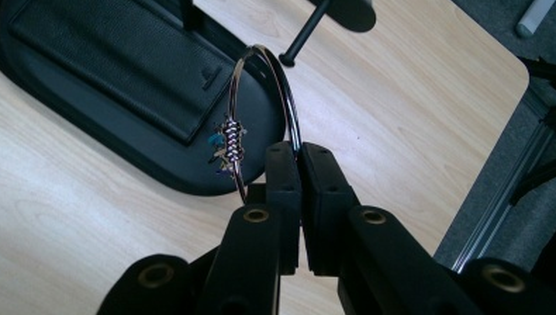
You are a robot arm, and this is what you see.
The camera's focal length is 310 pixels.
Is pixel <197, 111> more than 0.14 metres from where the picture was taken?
Yes
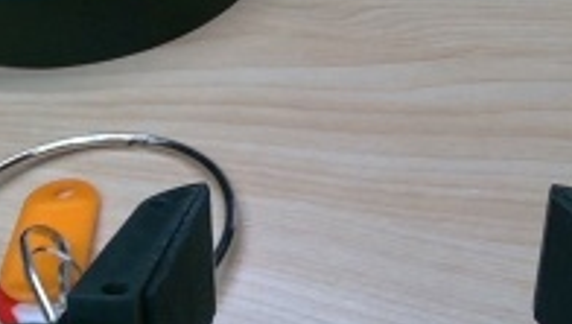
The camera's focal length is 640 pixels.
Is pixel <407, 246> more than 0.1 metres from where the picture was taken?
Yes
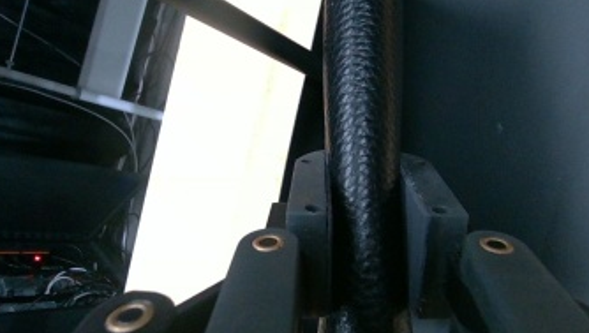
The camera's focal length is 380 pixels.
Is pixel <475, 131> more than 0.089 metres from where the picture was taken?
Yes
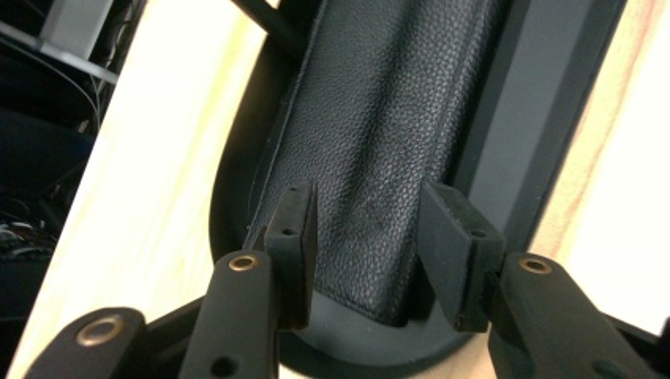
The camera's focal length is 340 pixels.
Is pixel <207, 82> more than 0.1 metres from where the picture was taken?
Yes
